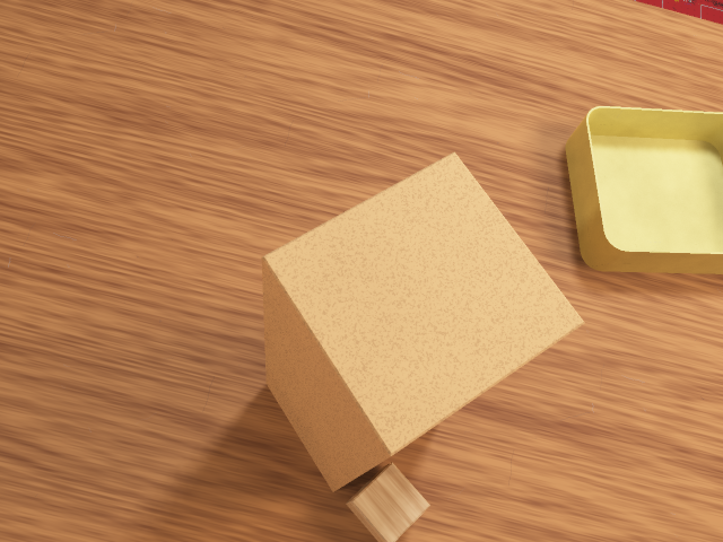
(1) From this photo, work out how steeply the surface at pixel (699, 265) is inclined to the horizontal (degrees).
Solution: 90
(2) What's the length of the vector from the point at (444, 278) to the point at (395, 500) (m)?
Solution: 0.221
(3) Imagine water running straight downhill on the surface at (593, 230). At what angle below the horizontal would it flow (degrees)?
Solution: 90
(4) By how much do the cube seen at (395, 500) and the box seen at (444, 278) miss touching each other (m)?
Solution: 0.005
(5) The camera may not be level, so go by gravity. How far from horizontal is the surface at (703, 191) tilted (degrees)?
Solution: 0
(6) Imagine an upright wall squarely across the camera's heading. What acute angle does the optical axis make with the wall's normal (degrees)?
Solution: 68
